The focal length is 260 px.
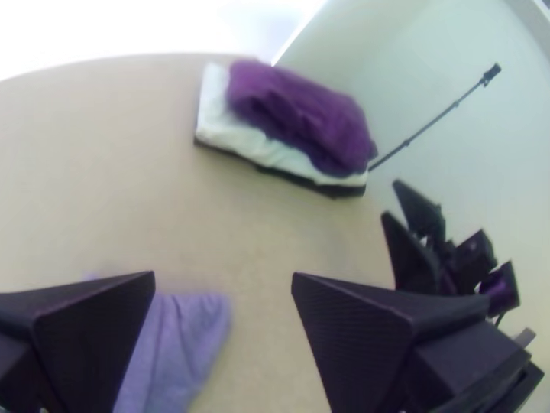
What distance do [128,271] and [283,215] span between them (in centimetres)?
22.7

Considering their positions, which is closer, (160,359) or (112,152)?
(160,359)

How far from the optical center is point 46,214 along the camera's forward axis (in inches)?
7.36

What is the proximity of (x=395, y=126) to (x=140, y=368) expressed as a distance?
1894 mm

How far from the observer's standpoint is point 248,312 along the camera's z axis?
278 mm

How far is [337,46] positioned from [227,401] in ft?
4.49

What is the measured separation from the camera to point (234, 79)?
332mm

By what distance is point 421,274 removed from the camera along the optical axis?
22.4 cm

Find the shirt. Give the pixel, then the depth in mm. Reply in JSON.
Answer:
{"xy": [176, 348], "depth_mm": 211}

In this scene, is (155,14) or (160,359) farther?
(155,14)

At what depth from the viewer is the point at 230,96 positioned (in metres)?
0.32

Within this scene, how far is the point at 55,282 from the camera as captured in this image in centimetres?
16.9

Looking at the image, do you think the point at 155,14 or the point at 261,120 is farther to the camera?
the point at 155,14

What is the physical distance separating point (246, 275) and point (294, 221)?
125mm

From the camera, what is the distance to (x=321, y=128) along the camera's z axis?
1.232ft

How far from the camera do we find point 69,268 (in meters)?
0.18

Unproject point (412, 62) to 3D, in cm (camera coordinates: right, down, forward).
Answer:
(96.3, -92.7, 138.2)

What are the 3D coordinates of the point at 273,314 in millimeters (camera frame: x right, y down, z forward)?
(2, 128, 296)
